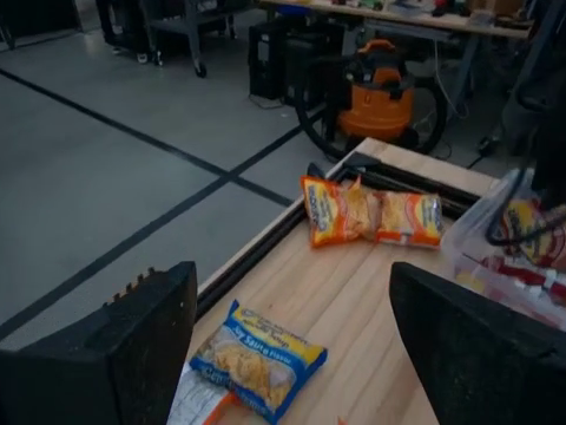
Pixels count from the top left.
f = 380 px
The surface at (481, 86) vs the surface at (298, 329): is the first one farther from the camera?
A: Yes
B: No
A: Yes
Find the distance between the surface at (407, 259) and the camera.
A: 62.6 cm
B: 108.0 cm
A: 62.6 cm
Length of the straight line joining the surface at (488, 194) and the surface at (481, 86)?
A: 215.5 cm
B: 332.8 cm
B: 332.8 cm
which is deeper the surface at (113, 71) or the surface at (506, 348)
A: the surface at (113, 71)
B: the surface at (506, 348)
A: the surface at (113, 71)
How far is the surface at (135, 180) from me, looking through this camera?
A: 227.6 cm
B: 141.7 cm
A: 227.6 cm
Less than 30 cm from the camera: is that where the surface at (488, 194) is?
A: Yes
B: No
B: No
